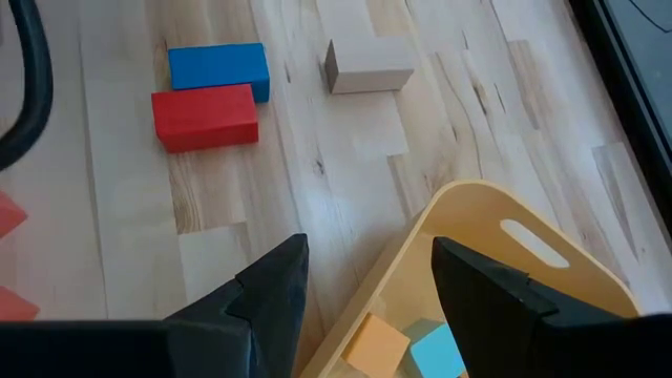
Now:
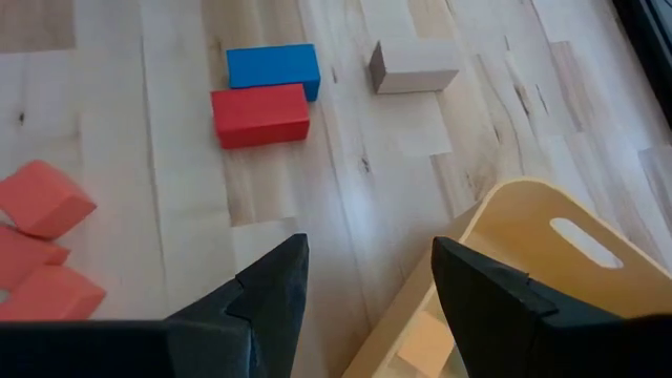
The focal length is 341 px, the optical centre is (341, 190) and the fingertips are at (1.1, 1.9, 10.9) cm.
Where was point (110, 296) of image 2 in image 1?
[42, 313]
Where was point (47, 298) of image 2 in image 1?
out of view
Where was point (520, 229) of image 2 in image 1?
[472, 230]
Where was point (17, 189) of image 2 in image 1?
out of view
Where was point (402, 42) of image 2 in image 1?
[357, 41]
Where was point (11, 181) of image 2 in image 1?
out of view
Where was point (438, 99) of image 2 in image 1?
[395, 98]
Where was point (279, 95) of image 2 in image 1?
[225, 96]
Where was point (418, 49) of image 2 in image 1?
[373, 48]
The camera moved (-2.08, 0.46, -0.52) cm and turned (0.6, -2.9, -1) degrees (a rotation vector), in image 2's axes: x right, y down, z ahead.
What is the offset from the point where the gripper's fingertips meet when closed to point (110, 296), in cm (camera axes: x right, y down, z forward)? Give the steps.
Match in image 1: (42, 313)
Lens distortion: small
Corrected for the turn = (42, 313) rotated by (-0.6, 2.9, 1) degrees = (68, 307)
Parallax in x = 68 - 110 = -42 px
Pixels from centre = 68 - 341 = -273 px
Depth = (focal length × move right - pixels from centre × move ahead) / parallax = (341 × (-2.08) - (-273) × (-0.52)) / (-42) = (-709.28 - 141.96) / (-42) = -851.24 / (-42) = 20.3 cm
Right of the camera ≈ -14.0 cm
Down from the camera ≈ 6.4 cm
Offset = (right, down, depth) - fingertips = (-14.0, 6.4, 20.3) - (1.1, 1.9, 10.9) = (-15.1, 4.5, 9.4) cm
Between the fingers? no
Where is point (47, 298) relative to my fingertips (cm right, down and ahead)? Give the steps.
Match in image 1: out of view, so can't triangulate
Depth ≈ 17.2 cm
Right of the camera ≈ -15.1 cm
Down from the camera ≈ 5.5 cm
Offset = (right, down, depth) - fingertips = (-15.1, 5.5, 17.2) - (1.1, 1.9, 10.9) = (-16.2, 3.6, 6.3) cm
Between the fingers? no
